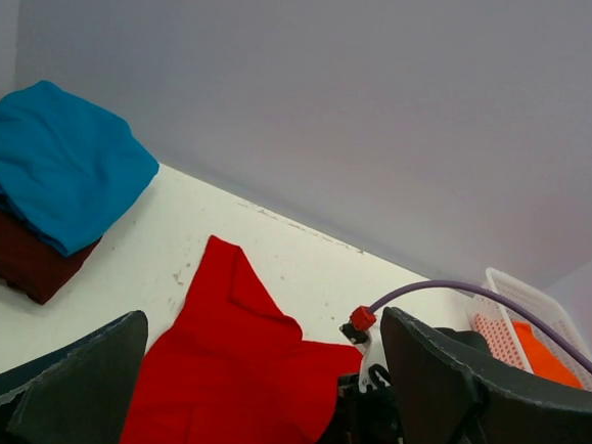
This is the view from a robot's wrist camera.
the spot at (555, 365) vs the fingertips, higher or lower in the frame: lower
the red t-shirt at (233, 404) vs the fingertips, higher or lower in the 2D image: lower
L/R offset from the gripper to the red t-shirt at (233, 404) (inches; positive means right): -2.2
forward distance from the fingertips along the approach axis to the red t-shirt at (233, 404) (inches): 4.0
